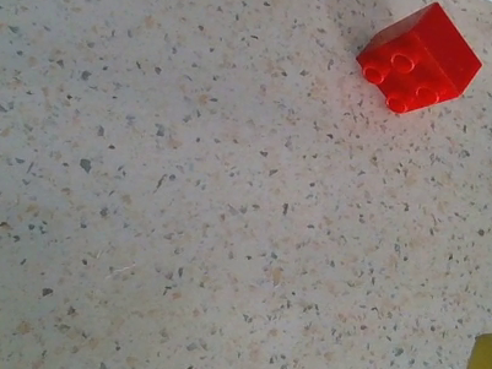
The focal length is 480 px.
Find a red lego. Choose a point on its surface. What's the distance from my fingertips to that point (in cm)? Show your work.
Where the fingertips would meet: pixel (229, 357), depth ≈ 9.3 cm
Red lego: pixel (421, 60), depth ≈ 17.4 cm
Ahead = object depth - fingertip depth = 17.4 - 9.3 = 8.1 cm
Right of the fingertips ≈ 7.1 cm
Down from the fingertips ≈ -7.9 cm
Distance = √(ahead² + right² + down²) = √(8.1² + 7.1² + (-7.9)²) = 13.4 cm
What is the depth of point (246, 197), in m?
0.171
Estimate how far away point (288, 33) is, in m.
0.185
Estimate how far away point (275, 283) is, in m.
0.172
